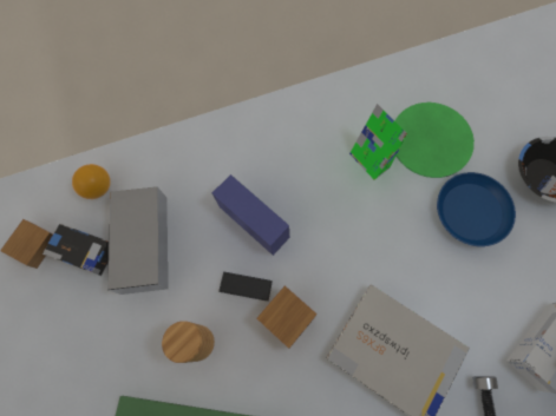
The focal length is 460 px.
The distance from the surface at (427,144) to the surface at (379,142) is 8.5 centimetres.
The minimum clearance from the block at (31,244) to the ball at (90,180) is 4.9 centimetres.
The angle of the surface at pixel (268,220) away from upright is 90 degrees.
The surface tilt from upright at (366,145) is 16 degrees.
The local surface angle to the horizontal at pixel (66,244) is 0 degrees.
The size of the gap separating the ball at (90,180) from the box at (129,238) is 1.6 centimetres.
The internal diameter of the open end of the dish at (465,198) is 8.3 centimetres.
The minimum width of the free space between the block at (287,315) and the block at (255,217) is 4.0 centimetres.
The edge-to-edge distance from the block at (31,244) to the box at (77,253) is 0.6 centimetres.
